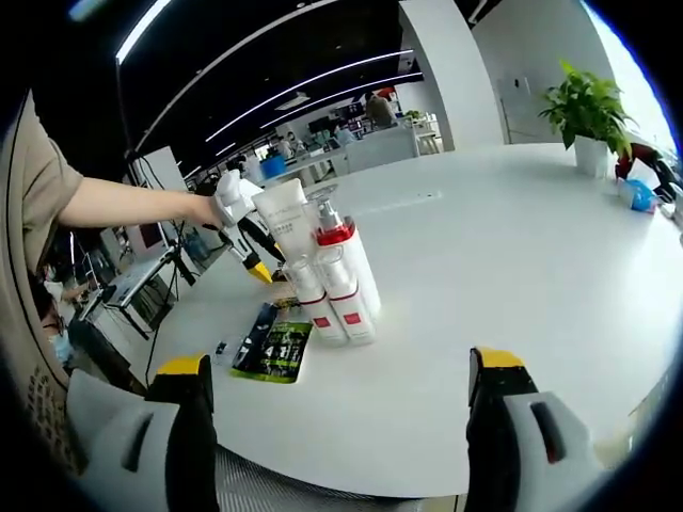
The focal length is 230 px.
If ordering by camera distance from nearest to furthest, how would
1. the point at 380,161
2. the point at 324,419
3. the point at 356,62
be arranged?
the point at 324,419 → the point at 380,161 → the point at 356,62

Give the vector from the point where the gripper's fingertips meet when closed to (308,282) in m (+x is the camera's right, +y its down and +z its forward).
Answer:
(-0.040, -0.031, 0.078)

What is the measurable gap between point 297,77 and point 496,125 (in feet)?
11.445

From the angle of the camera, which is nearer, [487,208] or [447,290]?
[447,290]

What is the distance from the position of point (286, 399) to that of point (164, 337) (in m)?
0.411

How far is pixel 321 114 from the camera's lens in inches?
179.94

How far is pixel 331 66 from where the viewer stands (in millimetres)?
3114

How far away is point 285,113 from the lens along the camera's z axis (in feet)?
14.803

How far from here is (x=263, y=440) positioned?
0.166m

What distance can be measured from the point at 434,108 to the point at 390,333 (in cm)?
298.2

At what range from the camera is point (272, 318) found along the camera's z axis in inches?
13.10

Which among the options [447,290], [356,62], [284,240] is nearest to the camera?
[284,240]

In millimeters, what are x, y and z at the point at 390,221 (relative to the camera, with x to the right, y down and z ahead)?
(112, -76, 488)

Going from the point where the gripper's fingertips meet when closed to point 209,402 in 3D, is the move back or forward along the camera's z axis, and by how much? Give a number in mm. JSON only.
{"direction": "back", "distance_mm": 61}

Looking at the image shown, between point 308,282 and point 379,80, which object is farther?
point 379,80

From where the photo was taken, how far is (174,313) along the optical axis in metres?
0.482

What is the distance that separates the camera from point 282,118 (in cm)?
461.2

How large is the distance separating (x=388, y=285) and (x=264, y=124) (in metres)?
5.635

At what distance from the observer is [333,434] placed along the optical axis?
15.9 cm

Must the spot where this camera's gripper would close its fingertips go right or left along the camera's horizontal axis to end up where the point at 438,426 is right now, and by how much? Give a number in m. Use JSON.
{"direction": "right", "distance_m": 0.071}

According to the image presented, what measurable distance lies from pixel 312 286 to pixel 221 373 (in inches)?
8.43

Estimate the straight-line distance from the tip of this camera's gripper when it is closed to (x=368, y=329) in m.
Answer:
0.106

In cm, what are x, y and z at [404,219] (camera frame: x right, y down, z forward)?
(14.2, -7.9, 47.3)

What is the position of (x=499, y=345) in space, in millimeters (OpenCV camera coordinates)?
(162, 91, 171)

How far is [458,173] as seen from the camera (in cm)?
61.7

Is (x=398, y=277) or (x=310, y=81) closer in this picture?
(x=398, y=277)

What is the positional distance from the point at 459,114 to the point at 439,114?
1.066 feet
